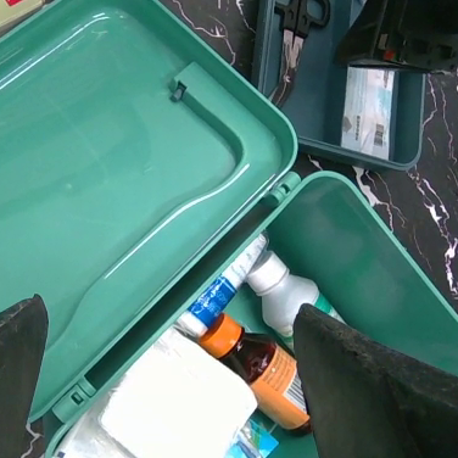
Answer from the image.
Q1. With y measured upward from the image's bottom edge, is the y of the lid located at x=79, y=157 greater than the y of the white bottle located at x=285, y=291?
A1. yes

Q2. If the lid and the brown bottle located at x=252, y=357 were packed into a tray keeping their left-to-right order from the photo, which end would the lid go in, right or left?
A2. left

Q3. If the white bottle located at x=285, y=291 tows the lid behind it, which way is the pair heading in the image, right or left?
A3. right

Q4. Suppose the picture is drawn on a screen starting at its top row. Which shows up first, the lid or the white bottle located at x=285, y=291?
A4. the lid

